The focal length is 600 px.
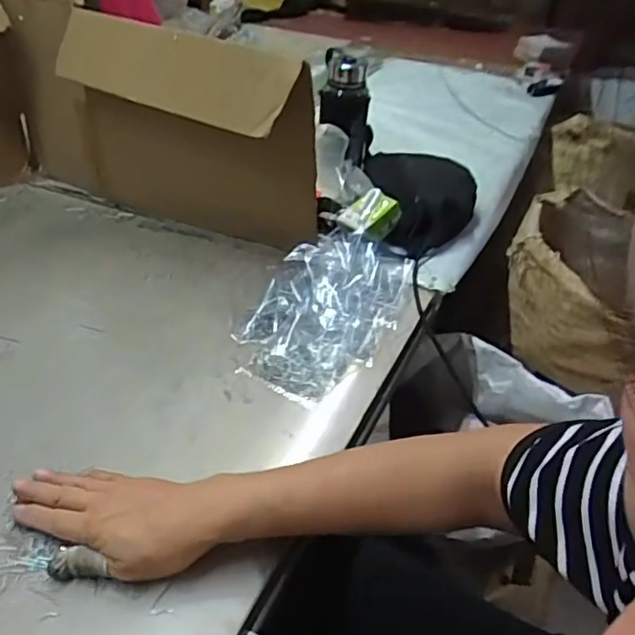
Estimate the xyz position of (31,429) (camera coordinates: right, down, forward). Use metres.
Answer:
(-0.257, 0.101, 0.537)

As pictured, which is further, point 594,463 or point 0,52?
point 0,52

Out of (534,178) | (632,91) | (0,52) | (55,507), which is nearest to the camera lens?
(55,507)

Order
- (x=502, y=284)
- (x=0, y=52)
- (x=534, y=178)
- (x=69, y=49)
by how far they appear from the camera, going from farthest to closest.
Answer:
(x=534, y=178) > (x=502, y=284) > (x=0, y=52) > (x=69, y=49)

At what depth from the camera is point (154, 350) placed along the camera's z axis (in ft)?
2.071

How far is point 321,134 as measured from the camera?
88.6cm

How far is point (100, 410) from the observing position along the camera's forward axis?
55.3cm

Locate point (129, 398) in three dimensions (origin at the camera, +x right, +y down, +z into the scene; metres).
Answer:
(-0.179, 0.077, 0.568)

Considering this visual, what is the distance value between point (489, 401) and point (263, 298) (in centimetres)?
35.2

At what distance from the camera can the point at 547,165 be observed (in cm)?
158.6

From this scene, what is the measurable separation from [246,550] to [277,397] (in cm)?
17.2

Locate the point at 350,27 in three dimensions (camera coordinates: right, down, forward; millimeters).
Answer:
(125, -1118, 2299)

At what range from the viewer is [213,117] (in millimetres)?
667

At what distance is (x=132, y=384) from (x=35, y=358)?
0.408ft

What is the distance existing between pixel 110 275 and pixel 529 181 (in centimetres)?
117.4

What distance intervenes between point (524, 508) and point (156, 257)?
56.1 cm

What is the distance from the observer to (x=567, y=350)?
929 millimetres

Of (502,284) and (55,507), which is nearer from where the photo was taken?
(55,507)

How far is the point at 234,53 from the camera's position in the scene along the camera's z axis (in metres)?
0.648

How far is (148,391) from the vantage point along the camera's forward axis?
57.8cm

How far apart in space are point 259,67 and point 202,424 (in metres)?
0.398

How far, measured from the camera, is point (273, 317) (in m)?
0.678

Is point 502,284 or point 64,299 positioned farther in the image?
point 502,284
